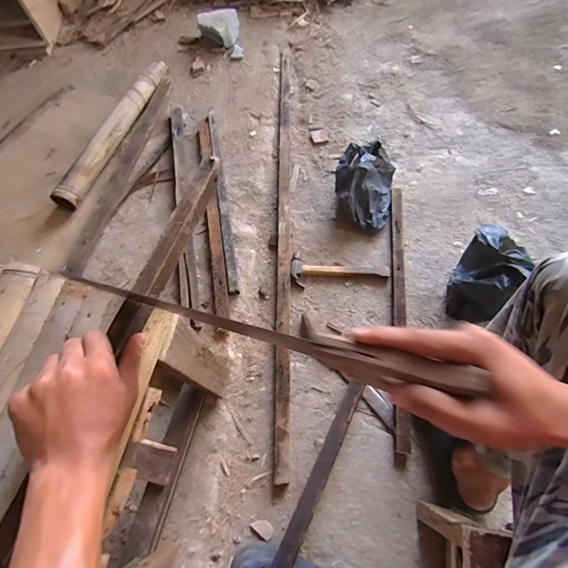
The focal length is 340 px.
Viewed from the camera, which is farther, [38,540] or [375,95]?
[375,95]

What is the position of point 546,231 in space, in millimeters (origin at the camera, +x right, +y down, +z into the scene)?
(716, -143, 935)

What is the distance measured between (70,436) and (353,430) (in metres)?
0.60

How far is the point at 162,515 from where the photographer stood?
1.815ft

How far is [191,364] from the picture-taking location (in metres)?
0.47

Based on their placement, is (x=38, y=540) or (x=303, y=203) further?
(x=303, y=203)

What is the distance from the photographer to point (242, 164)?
3.200 ft

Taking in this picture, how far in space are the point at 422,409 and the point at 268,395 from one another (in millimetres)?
564

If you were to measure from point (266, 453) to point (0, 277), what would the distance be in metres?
0.56

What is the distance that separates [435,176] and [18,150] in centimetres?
120.9

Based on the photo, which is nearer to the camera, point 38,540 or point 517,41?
point 38,540

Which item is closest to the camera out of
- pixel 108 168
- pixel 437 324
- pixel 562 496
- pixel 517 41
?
pixel 562 496

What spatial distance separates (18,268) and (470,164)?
3.674ft

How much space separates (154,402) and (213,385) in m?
0.26

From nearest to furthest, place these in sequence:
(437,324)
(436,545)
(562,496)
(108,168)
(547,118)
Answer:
(562,496), (436,545), (437,324), (108,168), (547,118)

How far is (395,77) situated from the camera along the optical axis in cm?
116.4

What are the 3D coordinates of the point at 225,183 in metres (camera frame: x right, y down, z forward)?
(-0.159, -0.273, 0.933)

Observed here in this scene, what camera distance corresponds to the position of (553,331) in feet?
1.29

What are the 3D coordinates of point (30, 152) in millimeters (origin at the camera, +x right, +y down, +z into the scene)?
(-726, -375, 979)

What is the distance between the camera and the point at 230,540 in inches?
25.50

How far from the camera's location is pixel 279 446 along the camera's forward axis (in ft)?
2.27

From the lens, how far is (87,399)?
0.28 m

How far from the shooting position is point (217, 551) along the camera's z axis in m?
0.64
